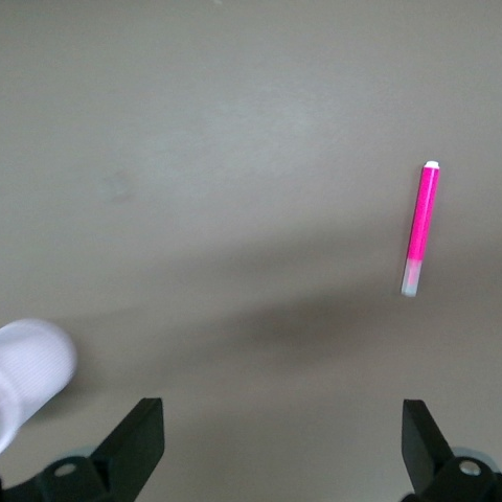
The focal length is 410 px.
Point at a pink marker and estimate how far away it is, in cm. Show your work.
Pixel: (430, 172)
Edges: (408, 295), (432, 161)
Apparent size = sqrt((432 - 408)**2 + (295 - 161)**2) = 136 px
Real size ~ 13.5 cm
Depth = focal length * real size / apparent size = 410 * 13.5 / 136 = 40.7 cm
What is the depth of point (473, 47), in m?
0.379
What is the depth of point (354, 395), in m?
0.432
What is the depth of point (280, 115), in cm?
37.5
